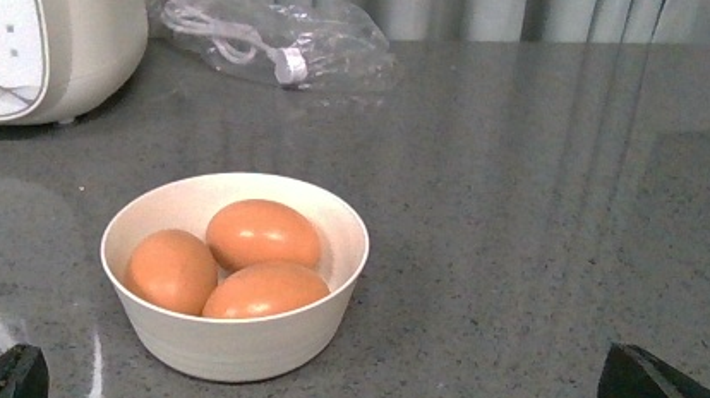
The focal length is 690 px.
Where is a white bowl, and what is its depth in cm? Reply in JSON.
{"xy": [266, 347], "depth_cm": 27.5}
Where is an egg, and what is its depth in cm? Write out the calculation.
Pixel: (263, 289)
Opposite edges: (205, 302), (319, 277)
Size in pixels = sqrt((319 - 205)^2 + (302 - 277)^2) = 117 px
Real size: about 5.0 cm
Distance = focal length * real size / size in pixels = 690 * 5.0 / 117 = 29.5 cm
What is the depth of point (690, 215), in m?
0.408
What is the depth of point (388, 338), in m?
0.317
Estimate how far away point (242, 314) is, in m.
0.273
